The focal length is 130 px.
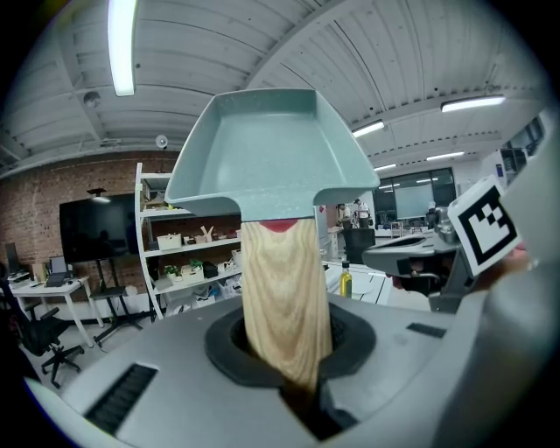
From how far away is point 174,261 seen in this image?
166.4cm

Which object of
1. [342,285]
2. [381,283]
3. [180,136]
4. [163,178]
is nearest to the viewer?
[342,285]

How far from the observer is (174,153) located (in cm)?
169.5

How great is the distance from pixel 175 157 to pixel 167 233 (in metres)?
1.242

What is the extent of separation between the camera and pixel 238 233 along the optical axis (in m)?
1.816

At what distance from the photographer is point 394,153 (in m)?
2.900

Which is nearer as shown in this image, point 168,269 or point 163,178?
point 163,178

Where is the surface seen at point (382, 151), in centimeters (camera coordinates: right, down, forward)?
(295.1, -211.6, 303.8)

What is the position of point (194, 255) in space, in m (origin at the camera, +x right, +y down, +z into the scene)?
(-1.408, 0.519, 1.880)

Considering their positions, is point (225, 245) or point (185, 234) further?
point (225, 245)

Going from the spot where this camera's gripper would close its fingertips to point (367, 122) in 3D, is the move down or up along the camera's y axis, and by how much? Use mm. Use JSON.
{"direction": "up", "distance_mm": 1913}

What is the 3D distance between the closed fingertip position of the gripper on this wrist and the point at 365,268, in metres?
1.039

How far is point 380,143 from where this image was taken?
2.587 m

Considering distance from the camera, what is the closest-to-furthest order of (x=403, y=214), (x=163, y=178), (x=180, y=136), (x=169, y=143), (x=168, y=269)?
(x=163, y=178) < (x=168, y=269) < (x=169, y=143) < (x=180, y=136) < (x=403, y=214)

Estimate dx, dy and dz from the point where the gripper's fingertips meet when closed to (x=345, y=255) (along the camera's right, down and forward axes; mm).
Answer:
(1840, 863, 3497)

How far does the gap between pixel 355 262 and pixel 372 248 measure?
214.4 cm

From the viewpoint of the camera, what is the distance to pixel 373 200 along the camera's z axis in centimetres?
515.9

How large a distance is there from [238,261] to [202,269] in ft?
1.749

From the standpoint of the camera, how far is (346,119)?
191.4 cm

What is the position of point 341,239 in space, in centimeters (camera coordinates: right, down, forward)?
(189.3, 49.3, 397.7)

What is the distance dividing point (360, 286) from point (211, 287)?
1.660 metres

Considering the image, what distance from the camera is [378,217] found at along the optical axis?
5085 mm

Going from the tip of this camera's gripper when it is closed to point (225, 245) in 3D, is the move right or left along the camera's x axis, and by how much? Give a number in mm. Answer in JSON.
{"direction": "left", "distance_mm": 1013}

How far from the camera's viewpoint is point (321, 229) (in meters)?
3.140

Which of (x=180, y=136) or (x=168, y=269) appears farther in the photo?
(x=180, y=136)

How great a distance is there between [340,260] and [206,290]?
3.086 meters

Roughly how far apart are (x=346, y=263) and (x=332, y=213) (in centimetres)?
456.6
